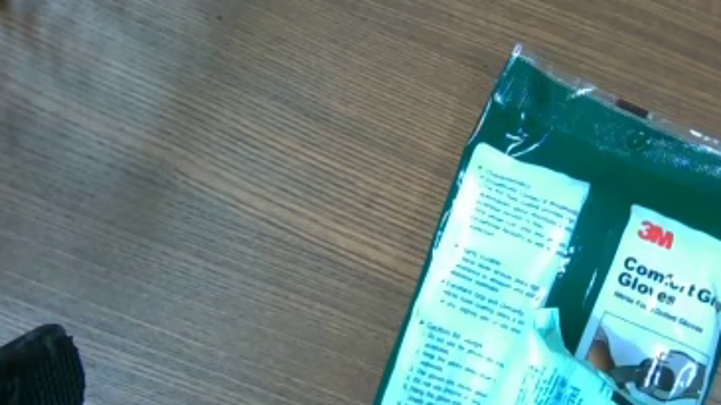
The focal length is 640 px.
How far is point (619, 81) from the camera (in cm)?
29.6
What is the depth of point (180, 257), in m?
0.266
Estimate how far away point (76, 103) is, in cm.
27.3
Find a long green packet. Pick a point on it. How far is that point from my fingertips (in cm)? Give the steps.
Where the fingertips would meet: at (411, 361), depth: about 9.5 cm
Long green packet: at (605, 212), depth: about 27.1 cm
Forward = object depth - fingertip depth = 27.1 - 9.5 = 17.6 cm
Right of the fingertips: about 8.0 cm
Down from the fingertips: about -0.1 cm
Straight-line distance = sqrt(forward^2 + right^2 + down^2) = sqrt(17.6^2 + 8.0^2 + (-0.1)^2) = 19.3 cm
